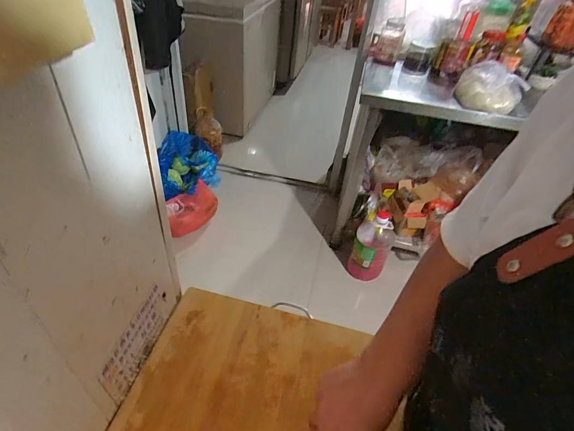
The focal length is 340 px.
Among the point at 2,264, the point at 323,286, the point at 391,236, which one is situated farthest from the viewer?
the point at 323,286

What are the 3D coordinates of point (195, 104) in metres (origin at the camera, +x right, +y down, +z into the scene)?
(-0.573, -0.691, 2.090)

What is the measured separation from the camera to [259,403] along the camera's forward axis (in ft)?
1.565

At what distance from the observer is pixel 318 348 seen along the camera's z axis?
0.542 meters

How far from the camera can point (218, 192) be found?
6.106 feet

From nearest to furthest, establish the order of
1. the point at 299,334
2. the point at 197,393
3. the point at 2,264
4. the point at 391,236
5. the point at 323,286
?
the point at 2,264 < the point at 197,393 < the point at 299,334 < the point at 391,236 < the point at 323,286

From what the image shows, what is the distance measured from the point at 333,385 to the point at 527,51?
141.4 centimetres

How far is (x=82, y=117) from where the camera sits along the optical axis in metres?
0.286

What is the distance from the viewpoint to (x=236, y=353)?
1.730ft

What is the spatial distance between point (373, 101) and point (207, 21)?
1183 millimetres

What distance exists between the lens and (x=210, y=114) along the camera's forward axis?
2.216 m

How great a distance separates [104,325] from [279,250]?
56.81 inches

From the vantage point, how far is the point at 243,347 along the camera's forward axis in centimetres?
53.6

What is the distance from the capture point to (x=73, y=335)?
0.321 meters

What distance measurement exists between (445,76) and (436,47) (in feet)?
0.368

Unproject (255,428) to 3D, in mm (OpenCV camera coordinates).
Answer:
(-44, 287, 454)

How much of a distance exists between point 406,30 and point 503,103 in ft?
1.470

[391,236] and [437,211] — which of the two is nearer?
[391,236]

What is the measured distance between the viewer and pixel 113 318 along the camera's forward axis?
39.4 centimetres

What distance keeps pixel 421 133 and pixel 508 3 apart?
558 mm

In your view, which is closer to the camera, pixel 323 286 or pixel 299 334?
pixel 299 334

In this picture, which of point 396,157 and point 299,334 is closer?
point 299,334

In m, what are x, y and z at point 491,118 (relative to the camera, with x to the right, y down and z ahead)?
(0.633, -0.301, 1.104)
